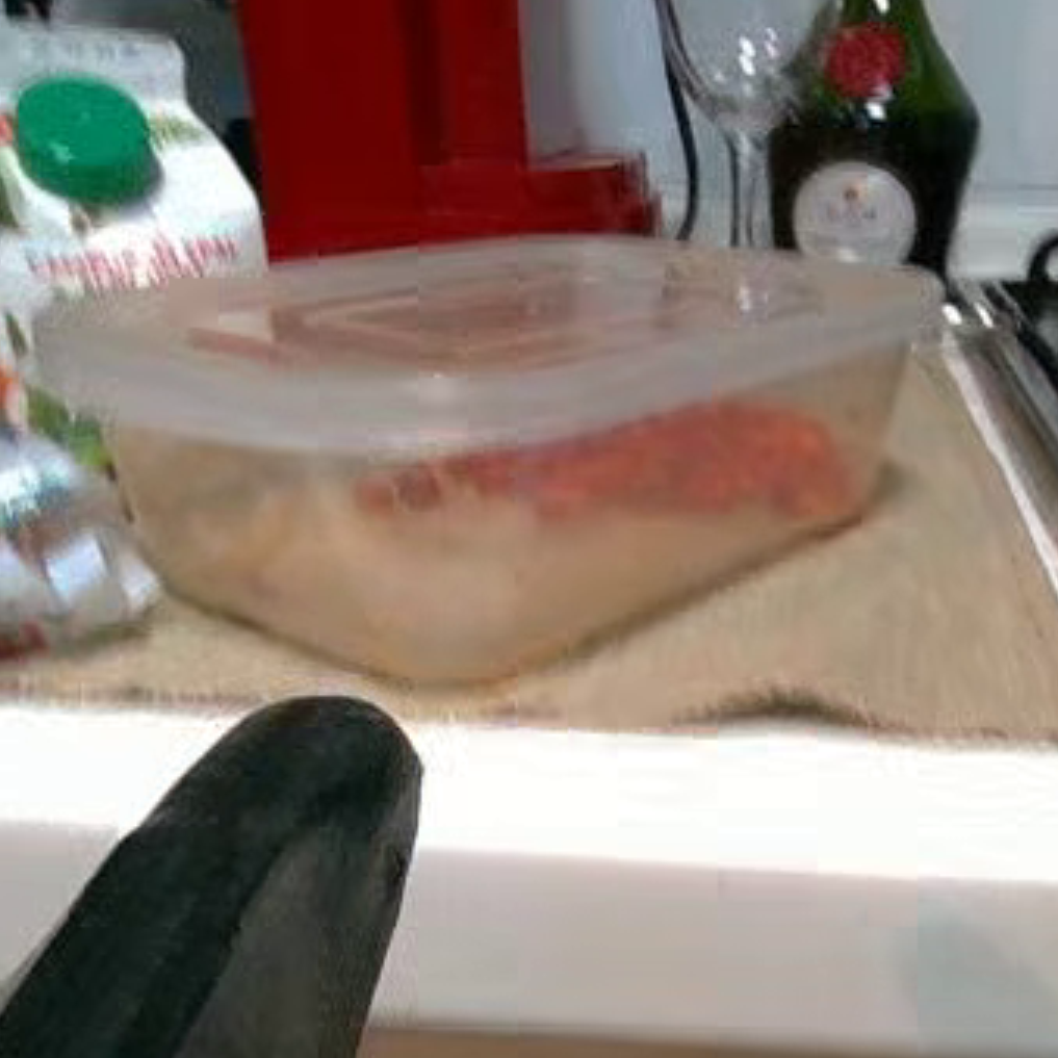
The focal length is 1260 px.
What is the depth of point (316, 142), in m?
0.494
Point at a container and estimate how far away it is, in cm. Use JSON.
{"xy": [450, 460], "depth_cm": 20.3}
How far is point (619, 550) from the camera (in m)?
0.236
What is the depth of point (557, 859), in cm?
19.0
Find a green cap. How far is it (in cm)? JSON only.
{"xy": [82, 132], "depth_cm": 28.1}
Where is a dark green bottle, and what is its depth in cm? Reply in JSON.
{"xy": [875, 154], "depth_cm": 56.3}
